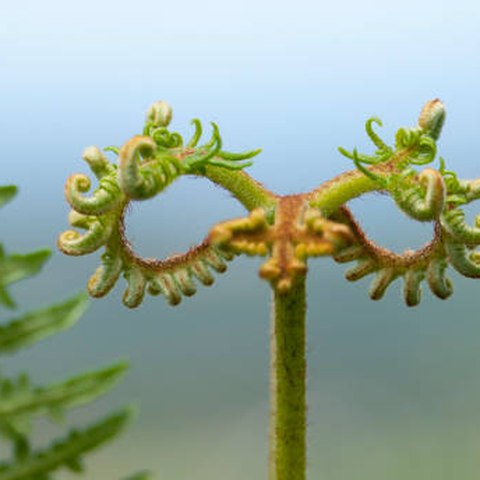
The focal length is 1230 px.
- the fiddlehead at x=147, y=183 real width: 3 cm
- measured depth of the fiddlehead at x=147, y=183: 17 cm
